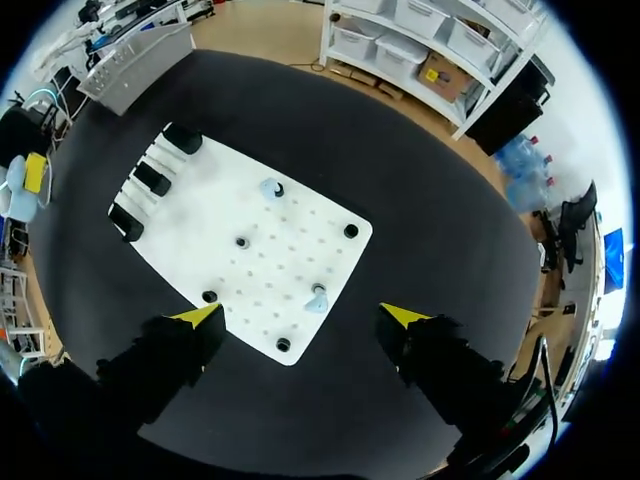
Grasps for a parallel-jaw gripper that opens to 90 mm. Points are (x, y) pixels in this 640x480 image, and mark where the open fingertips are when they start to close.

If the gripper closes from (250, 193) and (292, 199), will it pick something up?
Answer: Yes

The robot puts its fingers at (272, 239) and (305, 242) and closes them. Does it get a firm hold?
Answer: No

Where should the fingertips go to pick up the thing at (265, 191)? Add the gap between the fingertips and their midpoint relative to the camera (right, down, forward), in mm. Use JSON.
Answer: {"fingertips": [[256, 193], [286, 197]], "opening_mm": 29, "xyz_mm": [-34, -35, 193]}

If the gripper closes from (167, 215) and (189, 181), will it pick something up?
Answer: No

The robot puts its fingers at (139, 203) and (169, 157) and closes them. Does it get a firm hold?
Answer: Yes

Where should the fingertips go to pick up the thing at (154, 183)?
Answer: [[146, 197], [166, 167]]

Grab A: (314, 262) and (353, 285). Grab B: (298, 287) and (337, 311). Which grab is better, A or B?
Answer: B

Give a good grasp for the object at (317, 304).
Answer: [[299, 290], [337, 308]]

